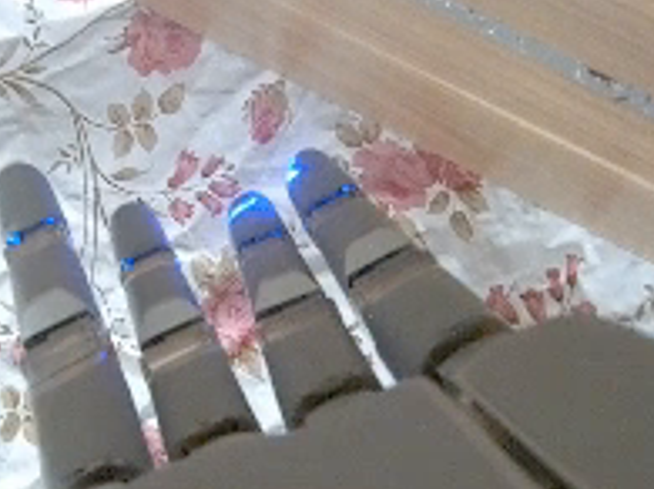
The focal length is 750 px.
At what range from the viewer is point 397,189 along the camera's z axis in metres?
0.582

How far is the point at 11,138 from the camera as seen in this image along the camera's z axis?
0.560m

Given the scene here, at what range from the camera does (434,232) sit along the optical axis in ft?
1.912

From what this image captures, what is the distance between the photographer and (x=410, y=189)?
58.4 cm

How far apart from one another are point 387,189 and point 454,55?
201 mm

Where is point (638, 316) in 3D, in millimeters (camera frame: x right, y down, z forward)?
(228, 51, 616)

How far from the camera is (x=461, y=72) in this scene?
0.405 meters

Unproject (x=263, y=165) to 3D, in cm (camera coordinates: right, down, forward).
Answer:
(-5.2, -5.5, 57.2)

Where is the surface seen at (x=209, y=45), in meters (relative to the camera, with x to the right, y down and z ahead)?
(-0.094, -0.142, 0.577)

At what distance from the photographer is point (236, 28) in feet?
1.675

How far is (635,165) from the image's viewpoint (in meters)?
0.421

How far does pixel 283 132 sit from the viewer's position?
577mm

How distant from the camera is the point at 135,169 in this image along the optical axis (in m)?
0.564
